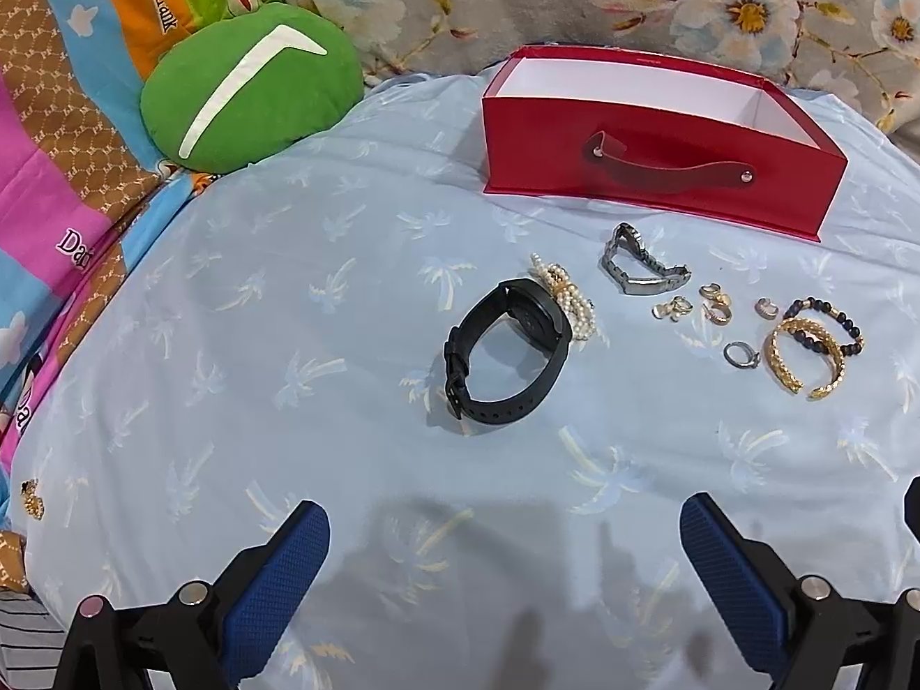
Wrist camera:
The estimated width of the black watch is 7.6 centimeters.
Along the camera's viewing axis, the gold cuff at (785, 326) is 24.8 centimeters out.
The black watch appears at a camera distance of 22.9 centimeters.
